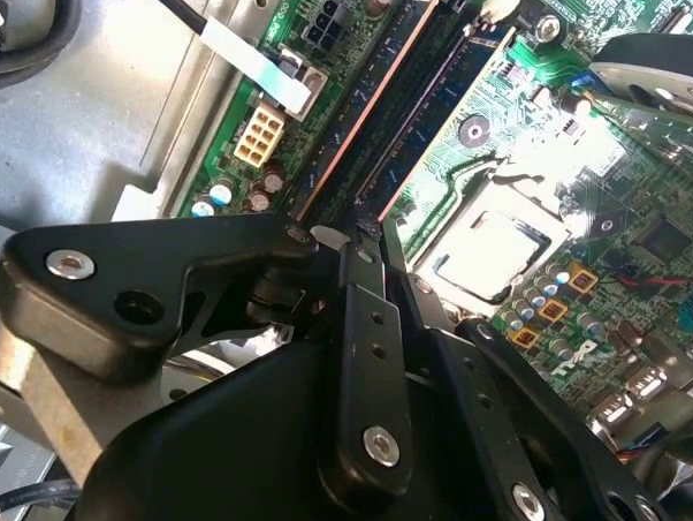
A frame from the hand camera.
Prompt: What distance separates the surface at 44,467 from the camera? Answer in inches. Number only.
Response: 6.4

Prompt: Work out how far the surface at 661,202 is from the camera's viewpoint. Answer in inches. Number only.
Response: 7.5

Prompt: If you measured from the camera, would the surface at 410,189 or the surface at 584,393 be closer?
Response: surface at 410,189

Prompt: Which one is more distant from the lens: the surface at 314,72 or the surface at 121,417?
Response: surface at 314,72

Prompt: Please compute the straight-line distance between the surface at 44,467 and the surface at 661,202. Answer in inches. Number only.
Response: 10.3

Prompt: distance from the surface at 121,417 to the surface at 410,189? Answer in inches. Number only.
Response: 5.4

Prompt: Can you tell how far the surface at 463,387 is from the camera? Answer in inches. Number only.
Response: 3.4

